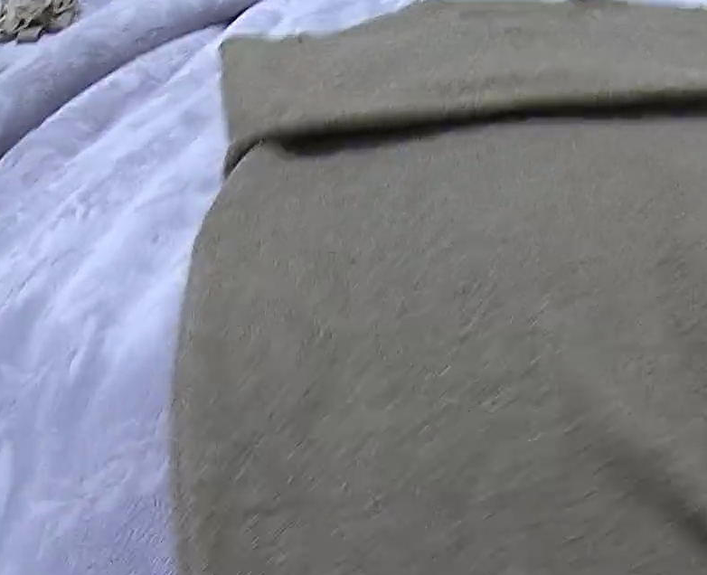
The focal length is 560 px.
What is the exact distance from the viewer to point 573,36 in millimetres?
325

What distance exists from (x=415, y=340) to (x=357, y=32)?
0.312 m

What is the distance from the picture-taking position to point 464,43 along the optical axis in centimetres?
33.2

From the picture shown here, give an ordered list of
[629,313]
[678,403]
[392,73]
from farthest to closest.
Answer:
[392,73] > [629,313] > [678,403]

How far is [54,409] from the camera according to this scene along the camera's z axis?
0.582ft

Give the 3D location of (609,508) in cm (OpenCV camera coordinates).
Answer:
(5.7, 4.9, 10.9)

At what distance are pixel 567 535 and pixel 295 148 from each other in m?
0.213

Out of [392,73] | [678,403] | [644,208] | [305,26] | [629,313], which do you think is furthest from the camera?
[305,26]

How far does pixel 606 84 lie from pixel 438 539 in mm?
232

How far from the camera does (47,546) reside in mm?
138

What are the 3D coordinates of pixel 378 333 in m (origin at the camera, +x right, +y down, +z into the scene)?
(0.007, 0.013, 0.163)

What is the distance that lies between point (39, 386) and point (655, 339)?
0.212 meters

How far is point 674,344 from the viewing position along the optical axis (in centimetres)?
13.7

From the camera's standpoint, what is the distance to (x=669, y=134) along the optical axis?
219 millimetres

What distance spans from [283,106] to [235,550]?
225 millimetres

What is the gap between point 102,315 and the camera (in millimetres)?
210

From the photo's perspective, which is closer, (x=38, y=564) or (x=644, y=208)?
(x=38, y=564)

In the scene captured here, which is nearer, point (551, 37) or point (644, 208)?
point (644, 208)

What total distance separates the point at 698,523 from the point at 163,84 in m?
0.452

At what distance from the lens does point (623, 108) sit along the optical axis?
0.240m

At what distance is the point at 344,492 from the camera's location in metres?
0.129

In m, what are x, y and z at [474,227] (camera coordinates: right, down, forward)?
(0.040, -0.021, 0.189)

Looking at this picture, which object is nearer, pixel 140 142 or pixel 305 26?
pixel 140 142
